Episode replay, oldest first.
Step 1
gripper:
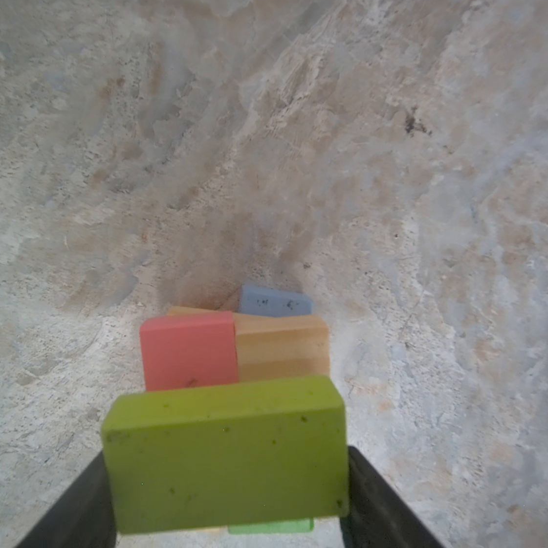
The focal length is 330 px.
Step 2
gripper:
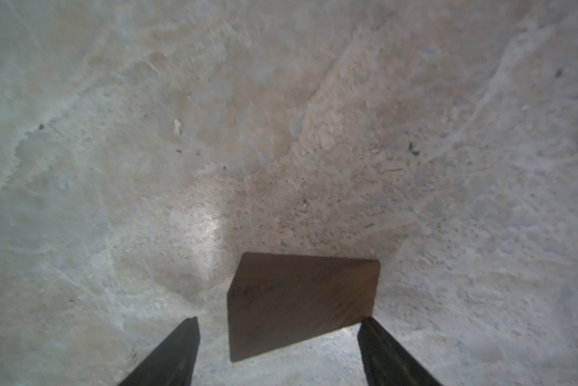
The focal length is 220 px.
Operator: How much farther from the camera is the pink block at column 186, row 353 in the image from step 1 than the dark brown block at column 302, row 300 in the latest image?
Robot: 23 millimetres
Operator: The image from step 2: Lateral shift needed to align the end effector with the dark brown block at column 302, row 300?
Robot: 9 millimetres to the right
